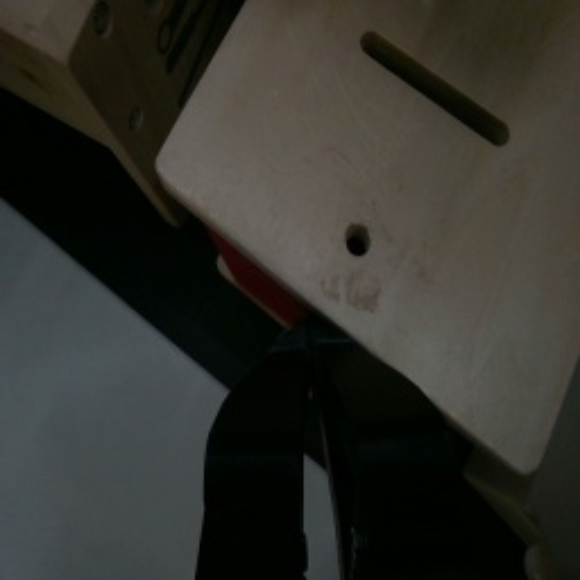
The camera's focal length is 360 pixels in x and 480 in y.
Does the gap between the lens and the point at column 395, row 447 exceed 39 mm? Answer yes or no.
Yes.
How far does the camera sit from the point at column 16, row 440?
Approximately 203 mm.
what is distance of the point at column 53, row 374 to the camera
Approximately 209 mm.
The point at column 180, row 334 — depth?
Approximately 214 mm.
